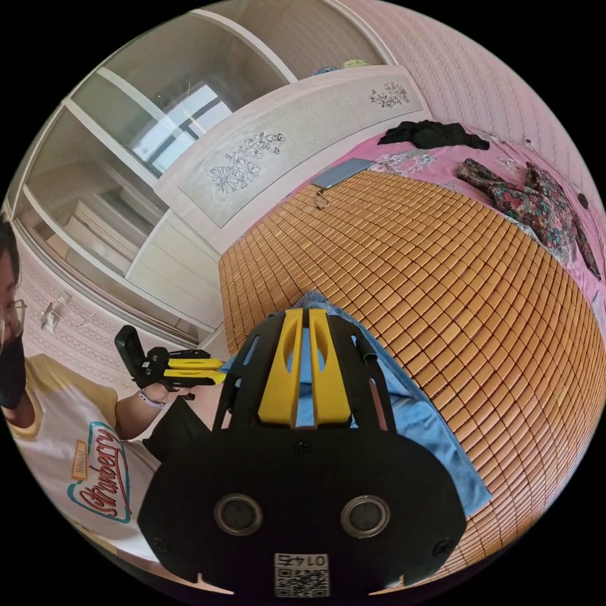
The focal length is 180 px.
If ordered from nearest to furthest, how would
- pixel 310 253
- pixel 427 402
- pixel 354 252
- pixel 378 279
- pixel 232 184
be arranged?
1. pixel 427 402
2. pixel 378 279
3. pixel 354 252
4. pixel 310 253
5. pixel 232 184

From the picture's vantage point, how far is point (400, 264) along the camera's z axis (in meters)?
0.348

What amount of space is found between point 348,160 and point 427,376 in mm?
1001

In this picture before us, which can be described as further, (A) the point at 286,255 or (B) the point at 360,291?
(A) the point at 286,255

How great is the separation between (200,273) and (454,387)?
1.385 meters

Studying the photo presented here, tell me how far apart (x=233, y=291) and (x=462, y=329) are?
0.684 metres

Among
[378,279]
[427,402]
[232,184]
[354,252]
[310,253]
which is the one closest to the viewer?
[427,402]

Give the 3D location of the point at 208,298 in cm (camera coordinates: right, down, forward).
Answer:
(-75.0, -8.2, 127.9)

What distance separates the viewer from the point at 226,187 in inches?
28.04

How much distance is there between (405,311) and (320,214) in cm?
47.0

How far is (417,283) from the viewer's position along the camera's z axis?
311mm

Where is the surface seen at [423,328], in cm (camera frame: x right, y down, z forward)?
(21.2, 3.4, 27.3)

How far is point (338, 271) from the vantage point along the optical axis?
1.407ft

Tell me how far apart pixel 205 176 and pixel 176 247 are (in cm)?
50.6

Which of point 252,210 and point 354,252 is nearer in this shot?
point 354,252

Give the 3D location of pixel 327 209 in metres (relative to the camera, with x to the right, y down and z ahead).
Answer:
(0.086, -0.368, 0.592)

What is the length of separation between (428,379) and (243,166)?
1050 mm

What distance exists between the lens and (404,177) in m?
0.482

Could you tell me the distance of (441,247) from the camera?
31.3 centimetres

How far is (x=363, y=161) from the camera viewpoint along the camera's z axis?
651 millimetres

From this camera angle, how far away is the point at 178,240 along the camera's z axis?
0.899 m

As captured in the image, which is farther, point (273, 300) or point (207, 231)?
point (207, 231)

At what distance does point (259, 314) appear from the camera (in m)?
0.497
